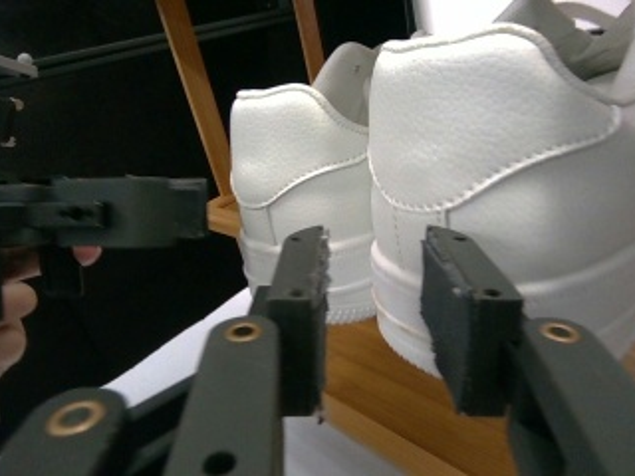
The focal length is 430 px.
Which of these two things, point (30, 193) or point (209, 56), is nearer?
point (30, 193)

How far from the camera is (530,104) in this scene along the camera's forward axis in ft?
0.380

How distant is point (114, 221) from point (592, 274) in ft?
0.558

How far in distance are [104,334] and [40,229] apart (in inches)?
45.80

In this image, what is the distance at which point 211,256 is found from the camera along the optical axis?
54.12 inches

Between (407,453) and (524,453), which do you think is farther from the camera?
(407,453)

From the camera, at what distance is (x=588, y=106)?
0.114 metres

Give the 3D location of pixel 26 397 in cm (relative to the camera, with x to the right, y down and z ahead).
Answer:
(-72.6, 40.0, 111.0)

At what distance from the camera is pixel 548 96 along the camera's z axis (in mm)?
114

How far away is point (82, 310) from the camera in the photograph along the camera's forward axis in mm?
1157

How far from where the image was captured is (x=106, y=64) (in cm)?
110.6

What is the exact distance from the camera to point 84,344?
1.173 meters

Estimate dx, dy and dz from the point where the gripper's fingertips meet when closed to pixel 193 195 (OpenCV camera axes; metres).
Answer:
(-0.066, -0.024, 0.071)

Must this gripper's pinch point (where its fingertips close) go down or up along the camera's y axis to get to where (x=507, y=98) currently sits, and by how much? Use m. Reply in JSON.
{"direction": "up", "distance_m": 0.046}

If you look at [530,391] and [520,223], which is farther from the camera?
[520,223]

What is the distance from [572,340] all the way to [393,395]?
0.335m

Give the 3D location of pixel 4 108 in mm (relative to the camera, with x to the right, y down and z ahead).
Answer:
(-144, -60, 205)

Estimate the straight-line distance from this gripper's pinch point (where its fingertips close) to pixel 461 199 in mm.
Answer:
39

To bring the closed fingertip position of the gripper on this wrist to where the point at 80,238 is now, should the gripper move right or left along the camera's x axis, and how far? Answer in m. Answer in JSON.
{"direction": "left", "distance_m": 0.108}

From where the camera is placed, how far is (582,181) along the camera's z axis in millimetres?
119

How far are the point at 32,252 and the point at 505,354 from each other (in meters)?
0.224

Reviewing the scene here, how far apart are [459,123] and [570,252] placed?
51 mm

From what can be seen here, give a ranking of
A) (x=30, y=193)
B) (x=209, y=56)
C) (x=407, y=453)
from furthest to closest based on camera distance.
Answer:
(x=209, y=56), (x=407, y=453), (x=30, y=193)

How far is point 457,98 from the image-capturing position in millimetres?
124

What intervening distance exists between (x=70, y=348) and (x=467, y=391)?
4.245ft

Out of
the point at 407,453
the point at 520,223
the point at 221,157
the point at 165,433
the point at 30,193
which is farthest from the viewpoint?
the point at 221,157

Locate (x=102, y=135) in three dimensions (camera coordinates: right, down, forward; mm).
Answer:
(-548, -261, 1124)
